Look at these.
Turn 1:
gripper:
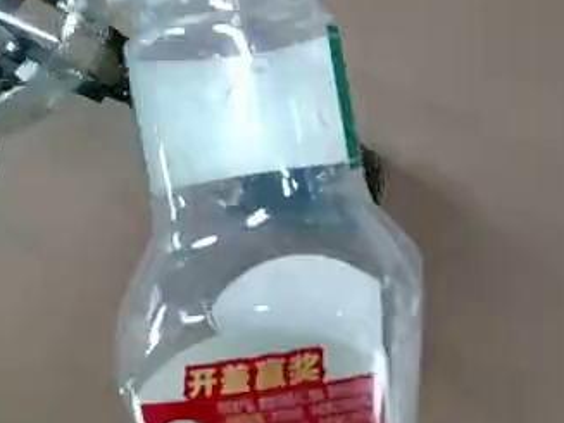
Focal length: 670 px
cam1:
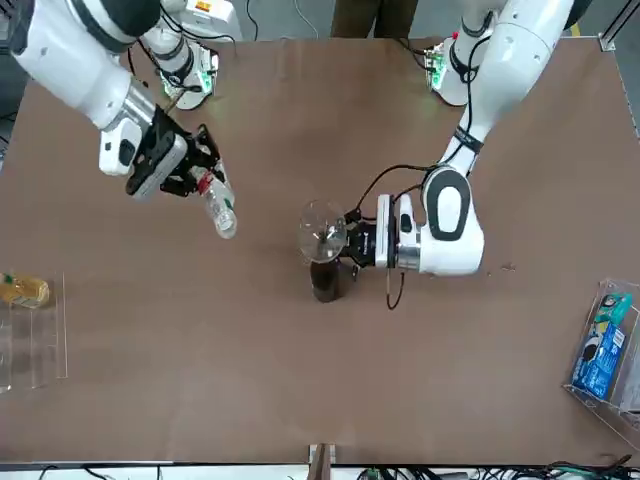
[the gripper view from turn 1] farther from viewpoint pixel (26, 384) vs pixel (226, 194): Pixel (26, 384)
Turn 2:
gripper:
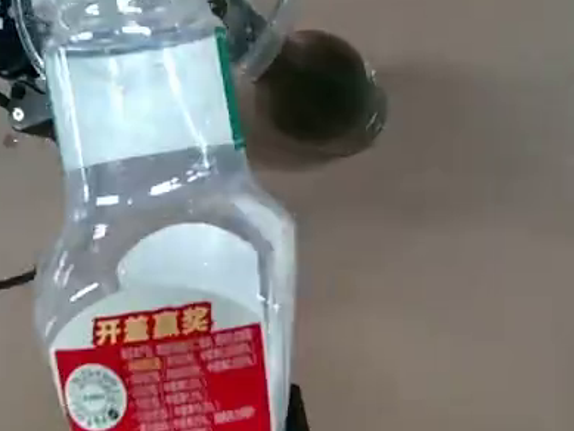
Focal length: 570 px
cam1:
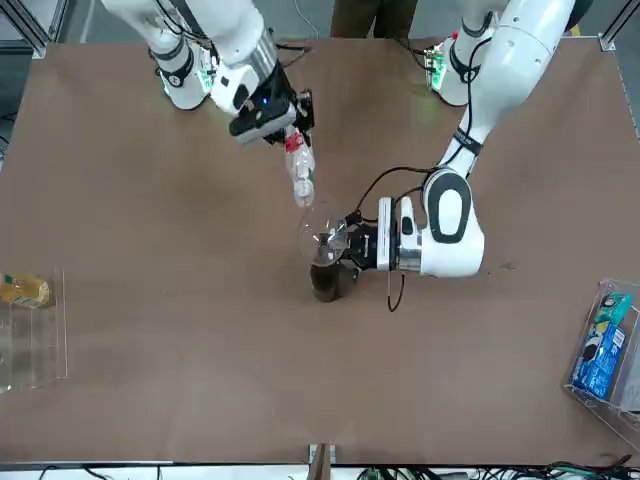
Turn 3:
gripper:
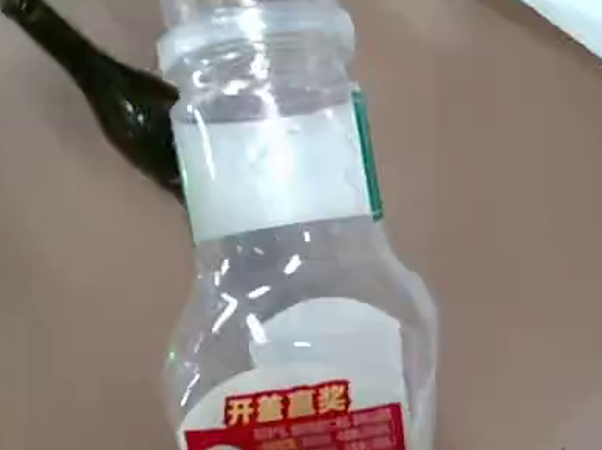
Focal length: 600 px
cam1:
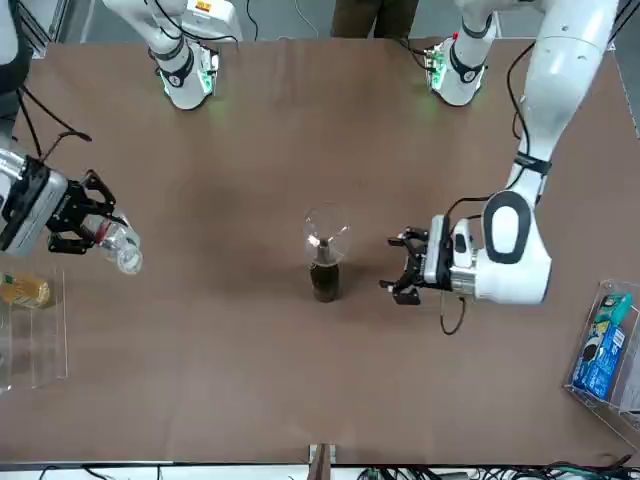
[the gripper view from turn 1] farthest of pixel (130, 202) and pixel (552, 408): Pixel (130, 202)
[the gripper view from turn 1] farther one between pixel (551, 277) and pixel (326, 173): Pixel (551, 277)
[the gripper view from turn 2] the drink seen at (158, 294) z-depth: 11 cm
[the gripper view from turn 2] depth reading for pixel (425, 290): 54 cm
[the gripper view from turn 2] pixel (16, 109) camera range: 26 cm
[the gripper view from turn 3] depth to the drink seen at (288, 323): 11 cm
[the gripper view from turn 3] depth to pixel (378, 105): 68 cm
